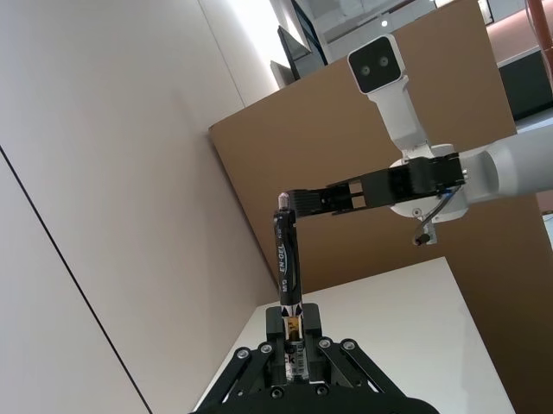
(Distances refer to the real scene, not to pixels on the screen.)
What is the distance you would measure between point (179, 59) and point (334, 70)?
0.479 meters

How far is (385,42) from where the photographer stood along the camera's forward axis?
0.309 metres

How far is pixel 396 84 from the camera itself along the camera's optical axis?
12.81 inches

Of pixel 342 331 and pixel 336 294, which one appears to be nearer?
pixel 342 331

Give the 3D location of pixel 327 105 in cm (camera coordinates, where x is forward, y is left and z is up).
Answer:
(82.6, -12.2, 23.4)

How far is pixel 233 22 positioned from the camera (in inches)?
56.68

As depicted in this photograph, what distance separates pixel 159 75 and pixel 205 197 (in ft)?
1.100

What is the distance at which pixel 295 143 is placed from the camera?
2.867ft

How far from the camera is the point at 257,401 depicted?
5.06 inches

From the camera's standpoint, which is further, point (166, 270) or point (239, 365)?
point (166, 270)

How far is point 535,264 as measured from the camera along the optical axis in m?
0.779

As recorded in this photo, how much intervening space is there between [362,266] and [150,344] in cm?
55.5

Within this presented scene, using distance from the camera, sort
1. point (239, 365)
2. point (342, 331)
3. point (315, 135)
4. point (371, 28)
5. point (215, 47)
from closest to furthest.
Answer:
1. point (239, 365)
2. point (342, 331)
3. point (315, 135)
4. point (215, 47)
5. point (371, 28)

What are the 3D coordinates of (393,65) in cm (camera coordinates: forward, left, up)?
(31.5, -10.8, 12.7)

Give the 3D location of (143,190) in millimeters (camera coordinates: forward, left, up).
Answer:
(688, 273, 24)

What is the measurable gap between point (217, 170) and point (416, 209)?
0.731 metres

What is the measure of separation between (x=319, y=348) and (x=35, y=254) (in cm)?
46.4

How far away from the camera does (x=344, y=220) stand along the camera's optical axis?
0.887m

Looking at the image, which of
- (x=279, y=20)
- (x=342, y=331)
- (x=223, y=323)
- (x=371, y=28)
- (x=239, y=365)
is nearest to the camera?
(x=239, y=365)

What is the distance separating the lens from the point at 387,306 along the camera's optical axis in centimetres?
71.4

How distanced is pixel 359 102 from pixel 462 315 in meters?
0.500

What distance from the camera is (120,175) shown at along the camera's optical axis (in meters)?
0.646

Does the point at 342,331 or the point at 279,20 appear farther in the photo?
the point at 279,20
